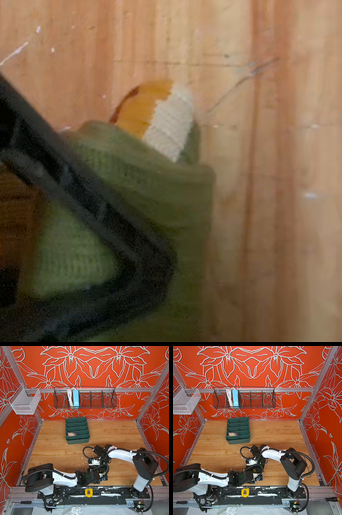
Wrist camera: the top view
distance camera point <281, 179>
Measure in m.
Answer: Around 0.120 metres.
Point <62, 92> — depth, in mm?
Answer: It's 158 millimetres away.
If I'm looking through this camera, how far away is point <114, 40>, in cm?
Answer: Roughly 14.9 centimetres from the viewpoint.
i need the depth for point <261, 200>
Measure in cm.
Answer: It's about 12.2 centimetres away.
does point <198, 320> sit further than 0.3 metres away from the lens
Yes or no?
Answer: no
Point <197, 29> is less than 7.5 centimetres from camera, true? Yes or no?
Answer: no
